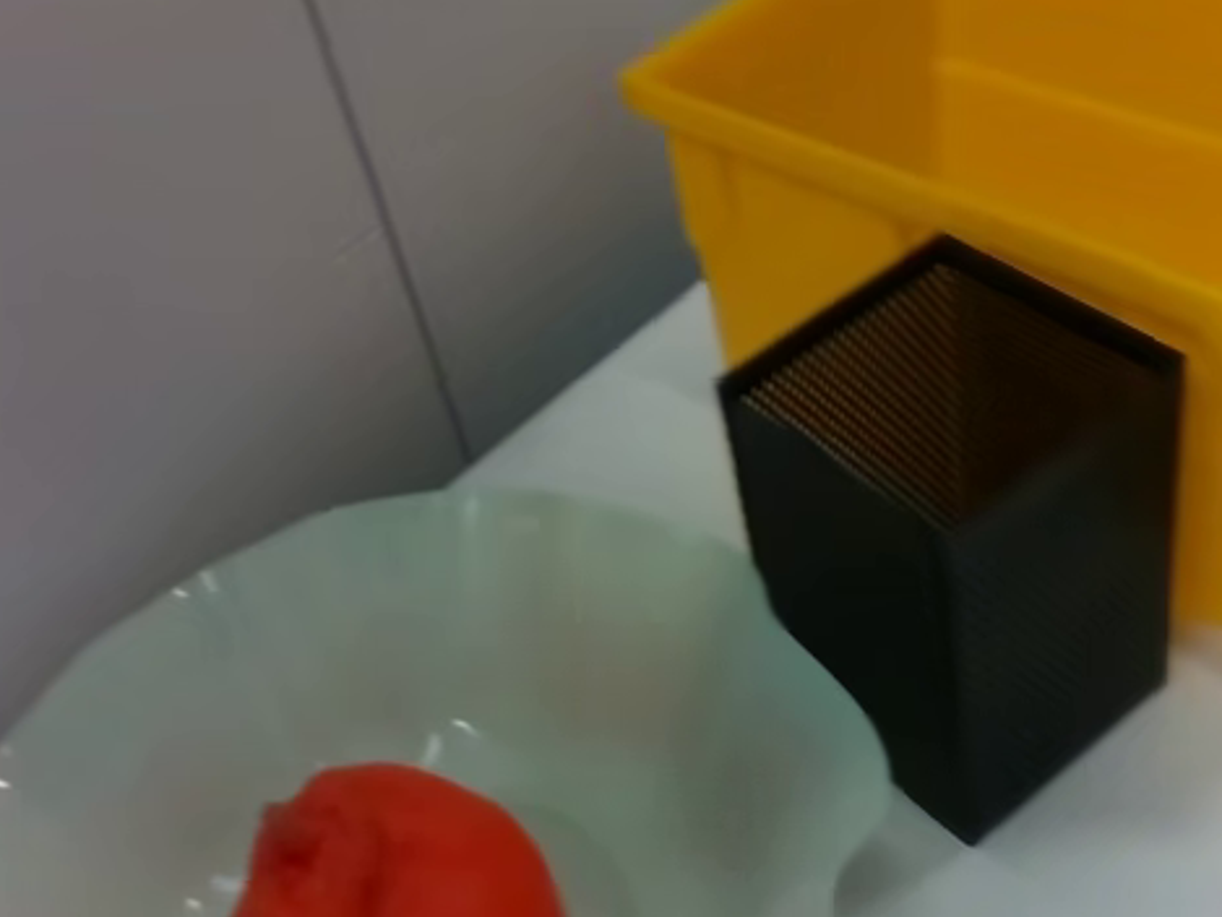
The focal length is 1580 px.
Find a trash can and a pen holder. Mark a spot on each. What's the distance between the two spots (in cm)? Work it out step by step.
Trash can: pixel (1124, 141), depth ≈ 48.6 cm
Pen holder: pixel (967, 558), depth ≈ 31.7 cm
Offset in the image plane ≈ 14.7 cm
Depth offset = 48.6 - 31.7 = 16.9 cm
Distance = sqrt(offset in the image plane^2 + depth offset^2) = sqrt(14.7^2 + 16.9^2) = 22.4 cm
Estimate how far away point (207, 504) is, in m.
0.51
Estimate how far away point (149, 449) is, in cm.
48.1
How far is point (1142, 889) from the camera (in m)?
0.37
